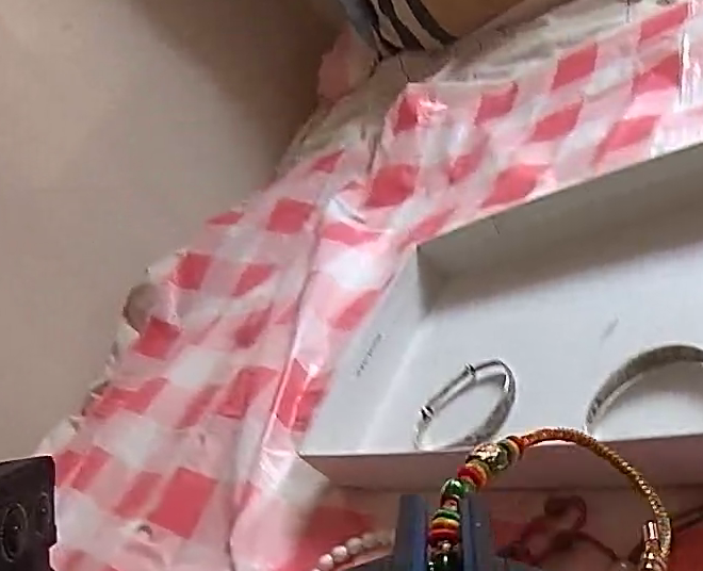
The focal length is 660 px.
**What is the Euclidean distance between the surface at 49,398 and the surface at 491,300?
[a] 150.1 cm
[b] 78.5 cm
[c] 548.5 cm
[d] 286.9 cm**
[b] 78.5 cm

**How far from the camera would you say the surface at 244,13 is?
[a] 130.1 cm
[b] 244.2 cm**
[a] 130.1 cm

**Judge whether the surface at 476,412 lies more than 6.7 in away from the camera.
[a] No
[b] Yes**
[b] Yes

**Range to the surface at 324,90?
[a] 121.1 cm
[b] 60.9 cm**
[a] 121.1 cm

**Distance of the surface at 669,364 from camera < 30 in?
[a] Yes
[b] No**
[a] Yes

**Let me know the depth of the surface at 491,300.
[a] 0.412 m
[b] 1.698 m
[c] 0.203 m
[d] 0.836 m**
[a] 0.412 m

